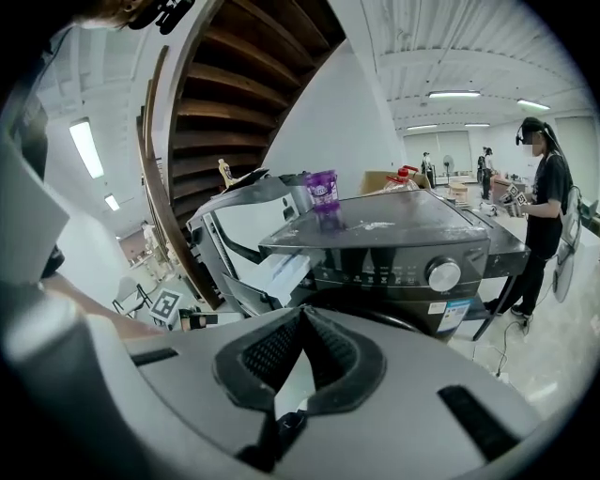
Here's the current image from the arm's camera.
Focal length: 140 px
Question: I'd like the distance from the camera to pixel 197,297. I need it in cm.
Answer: Approximately 167.6 centimeters.

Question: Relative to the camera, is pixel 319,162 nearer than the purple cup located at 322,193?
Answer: No.

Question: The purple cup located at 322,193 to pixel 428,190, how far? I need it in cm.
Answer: Approximately 50.0 centimeters.

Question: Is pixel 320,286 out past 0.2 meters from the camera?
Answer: Yes.

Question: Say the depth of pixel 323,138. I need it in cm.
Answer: Approximately 138.2 centimeters.

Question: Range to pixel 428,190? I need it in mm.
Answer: Approximately 486 millimeters.

